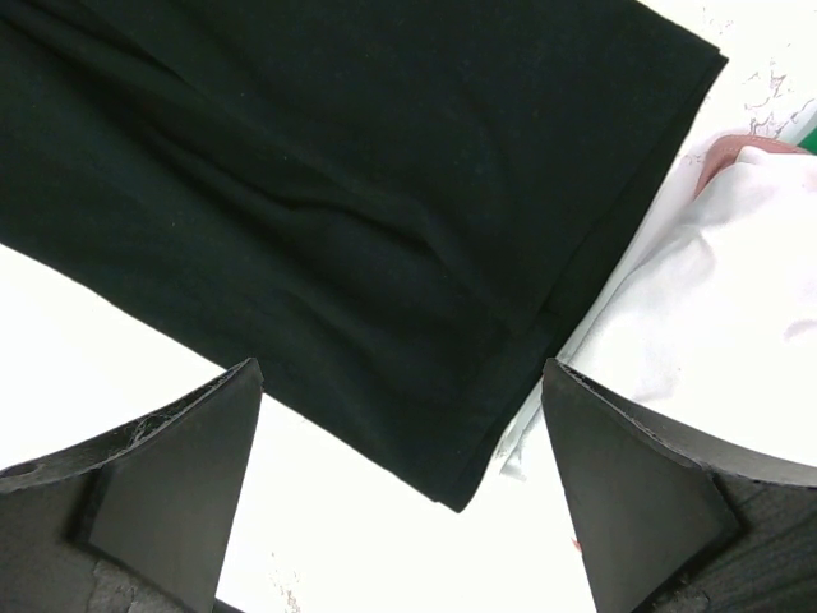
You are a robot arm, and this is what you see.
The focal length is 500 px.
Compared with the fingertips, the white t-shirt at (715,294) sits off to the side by 12 cm to the right.
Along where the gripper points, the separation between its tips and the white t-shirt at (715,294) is 5 cm.
